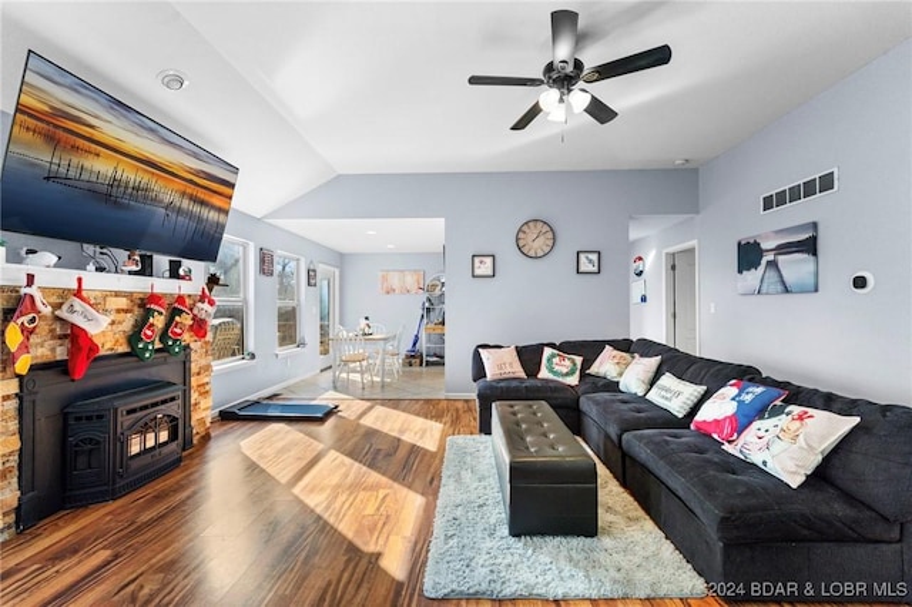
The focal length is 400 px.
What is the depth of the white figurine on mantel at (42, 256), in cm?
235.2
